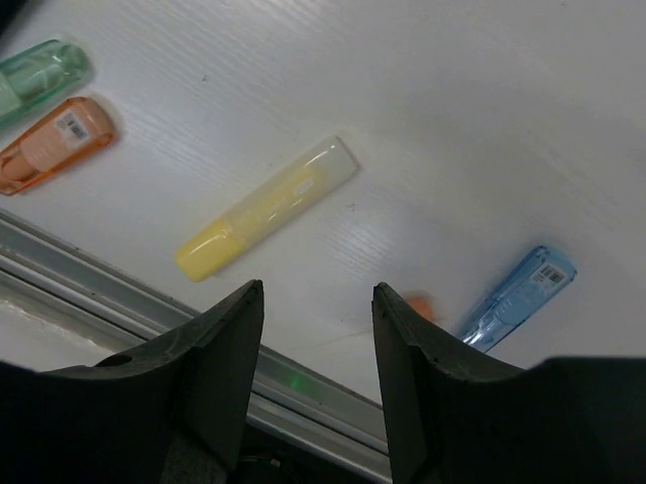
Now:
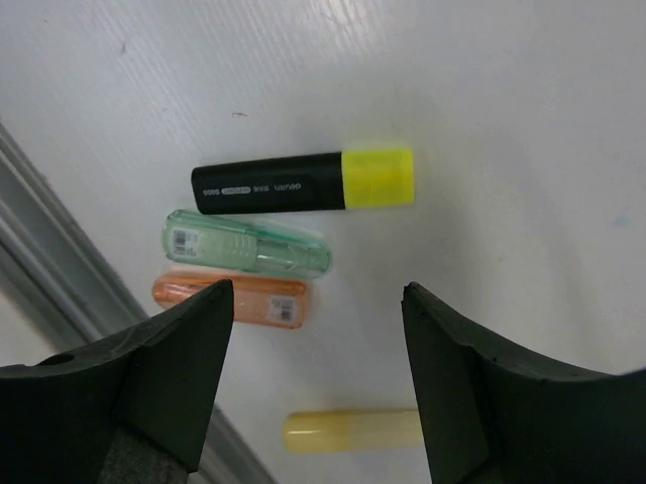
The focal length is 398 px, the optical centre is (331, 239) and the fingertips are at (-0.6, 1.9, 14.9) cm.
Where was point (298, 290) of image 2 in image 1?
[71, 102]
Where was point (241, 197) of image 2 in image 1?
out of view
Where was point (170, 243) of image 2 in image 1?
out of view
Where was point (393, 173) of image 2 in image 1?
out of view
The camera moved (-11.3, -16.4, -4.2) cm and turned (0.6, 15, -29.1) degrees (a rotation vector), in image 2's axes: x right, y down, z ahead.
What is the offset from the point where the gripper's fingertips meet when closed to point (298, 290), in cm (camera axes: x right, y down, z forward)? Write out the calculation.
In image 1: (71, 102)
Lens distortion: small
With the camera's turn undone = (71, 102) rotated by (-0.6, -15, 29.1) degrees = (27, -82)
Parallax in y = -82 - 290 = -372 px
Pixels from centre = -82 - 239 = -321 px
Depth = (focal length * move down - pixels from centre * move ahead) / parallax = (398 * (-16.4) - (-321) * (-4.2)) / (-372) = (-6527.2 - 1348.2) / (-372) = -7875.4 / (-372) = 21.2 cm
Right of the camera = (x - centre x) * depth / focal length = (298 - 331) * 21.2 / 398 = -1.8 cm
Down from the camera = (y - centre y) * depth / focal length = (290 - 239) * 21.2 / 398 = 2.7 cm
From the fingertips = (right, down, depth) - fingertips = (-1.8, 2.7, 21.2) - (-0.6, 1.9, 14.9) = (-1.2, 0.8, 6.3) cm
Between the fingers? no
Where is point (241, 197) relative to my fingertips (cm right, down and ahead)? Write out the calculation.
In image 1: out of view, so can't triangulate
Depth by eye ≈ 18.8 cm
Right of the camera = (x - centre x) * depth / focal length = (241 - 331) * 18.8 / 398 = -4.3 cm
Down from the camera = (y - centre y) * depth / focal length = (197 - 239) * 18.8 / 398 = -2.0 cm
From the fingertips = (right, down, depth) - fingertips = (-4.3, -2.0, 18.8) - (-0.6, 1.9, 14.9) = (-3.7, -3.9, 3.9) cm
Between the fingers? no
